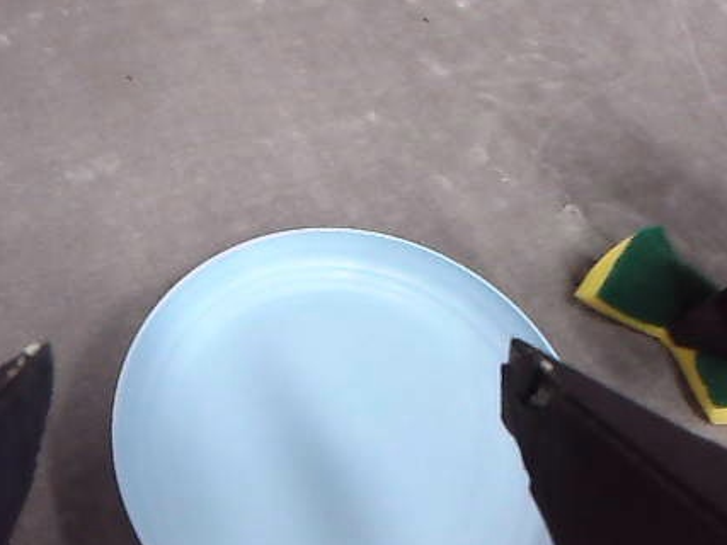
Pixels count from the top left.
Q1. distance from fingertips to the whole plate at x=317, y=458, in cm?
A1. 21.6 cm

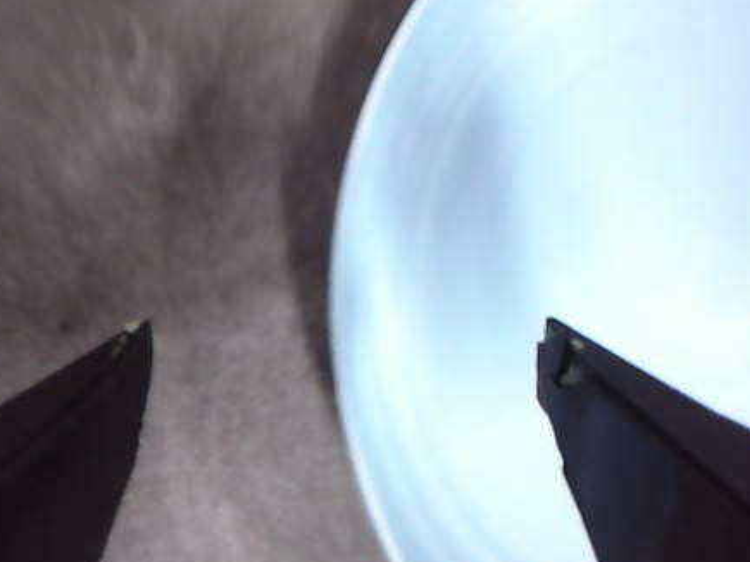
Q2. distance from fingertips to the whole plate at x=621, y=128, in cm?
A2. 8.0 cm

